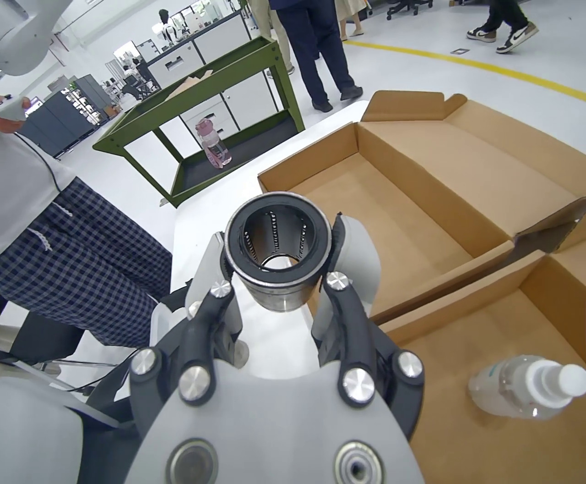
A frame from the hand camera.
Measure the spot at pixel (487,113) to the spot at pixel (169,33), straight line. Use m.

5.92 m

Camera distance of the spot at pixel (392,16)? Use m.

2.78 m

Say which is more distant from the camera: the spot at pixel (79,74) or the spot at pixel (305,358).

The spot at pixel (79,74)

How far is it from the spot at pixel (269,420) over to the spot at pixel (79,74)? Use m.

6.85 m

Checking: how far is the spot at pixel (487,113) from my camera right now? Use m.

0.37 m

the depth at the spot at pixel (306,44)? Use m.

1.55 m

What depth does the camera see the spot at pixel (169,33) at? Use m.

4.07 m

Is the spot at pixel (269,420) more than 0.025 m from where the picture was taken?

Yep

